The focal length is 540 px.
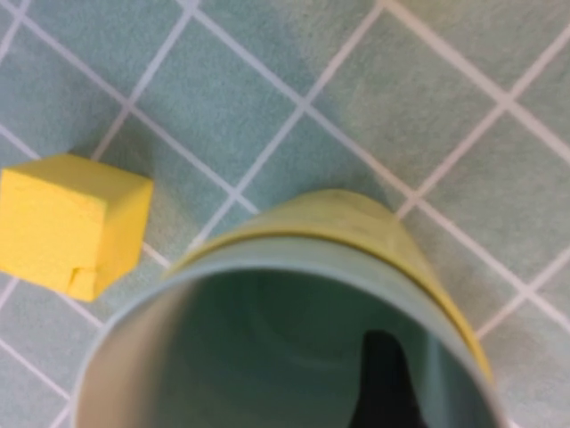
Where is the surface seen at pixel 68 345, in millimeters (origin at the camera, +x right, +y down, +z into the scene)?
(-87, 52, 225)

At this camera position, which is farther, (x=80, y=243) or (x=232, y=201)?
(x=232, y=201)

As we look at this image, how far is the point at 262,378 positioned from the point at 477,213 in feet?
0.292

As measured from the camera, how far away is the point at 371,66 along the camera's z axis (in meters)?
0.174

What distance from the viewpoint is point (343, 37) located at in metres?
0.174

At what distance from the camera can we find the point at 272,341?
18.2cm

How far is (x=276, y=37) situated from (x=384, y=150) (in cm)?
5.1

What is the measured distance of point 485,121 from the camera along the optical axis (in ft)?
0.567

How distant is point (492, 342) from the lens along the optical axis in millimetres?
190

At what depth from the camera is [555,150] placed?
171mm

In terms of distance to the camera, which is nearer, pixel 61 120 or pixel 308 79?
pixel 308 79

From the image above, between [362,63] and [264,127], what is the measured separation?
0.039 m

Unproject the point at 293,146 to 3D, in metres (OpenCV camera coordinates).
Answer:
(0.005, -0.026, 0.186)

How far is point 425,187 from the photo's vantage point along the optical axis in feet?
0.594

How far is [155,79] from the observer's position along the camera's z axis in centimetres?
18.9

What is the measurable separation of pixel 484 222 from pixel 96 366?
13.2 centimetres

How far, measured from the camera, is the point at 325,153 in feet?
0.605

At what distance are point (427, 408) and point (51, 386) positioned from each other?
0.547ft

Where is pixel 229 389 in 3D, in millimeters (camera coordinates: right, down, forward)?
(-14, 47, 153)

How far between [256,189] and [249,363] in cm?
6.1
